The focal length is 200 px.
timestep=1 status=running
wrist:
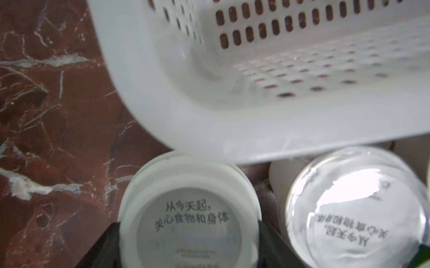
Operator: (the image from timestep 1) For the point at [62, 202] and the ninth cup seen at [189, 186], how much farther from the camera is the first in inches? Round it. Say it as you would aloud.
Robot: Three inches
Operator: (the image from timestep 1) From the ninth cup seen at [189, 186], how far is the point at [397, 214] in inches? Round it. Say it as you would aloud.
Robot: Four inches
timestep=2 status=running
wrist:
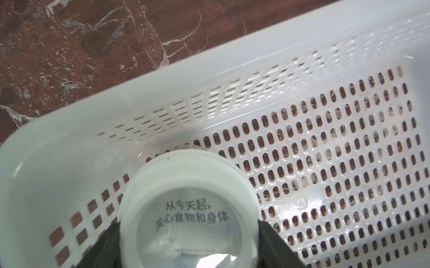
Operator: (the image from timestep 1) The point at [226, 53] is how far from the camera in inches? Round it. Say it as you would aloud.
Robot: Six inches
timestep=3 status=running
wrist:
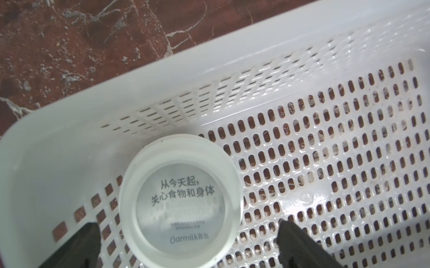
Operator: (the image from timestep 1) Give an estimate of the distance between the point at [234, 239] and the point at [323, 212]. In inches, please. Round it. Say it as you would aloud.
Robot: Two inches
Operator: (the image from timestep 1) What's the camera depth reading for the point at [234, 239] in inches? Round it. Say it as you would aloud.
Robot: Four inches
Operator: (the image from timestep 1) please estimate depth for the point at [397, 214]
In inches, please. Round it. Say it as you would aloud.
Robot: Five inches
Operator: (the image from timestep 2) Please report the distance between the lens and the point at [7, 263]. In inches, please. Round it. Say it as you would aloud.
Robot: Three inches
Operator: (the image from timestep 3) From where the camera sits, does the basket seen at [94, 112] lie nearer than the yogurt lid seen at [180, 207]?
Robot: Yes
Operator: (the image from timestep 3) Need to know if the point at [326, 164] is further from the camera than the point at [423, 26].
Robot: Yes
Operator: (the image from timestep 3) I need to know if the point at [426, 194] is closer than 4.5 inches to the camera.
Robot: No
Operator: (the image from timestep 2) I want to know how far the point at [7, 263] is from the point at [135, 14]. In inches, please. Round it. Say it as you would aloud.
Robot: Seven inches
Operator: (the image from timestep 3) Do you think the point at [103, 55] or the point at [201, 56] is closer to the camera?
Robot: The point at [201, 56]
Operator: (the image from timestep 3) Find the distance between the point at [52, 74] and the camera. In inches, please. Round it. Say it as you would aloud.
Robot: Six inches
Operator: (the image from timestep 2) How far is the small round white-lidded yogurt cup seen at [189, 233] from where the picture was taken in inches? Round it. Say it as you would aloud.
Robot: Four inches
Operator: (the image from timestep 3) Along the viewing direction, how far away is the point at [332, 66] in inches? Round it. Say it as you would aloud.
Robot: Six inches
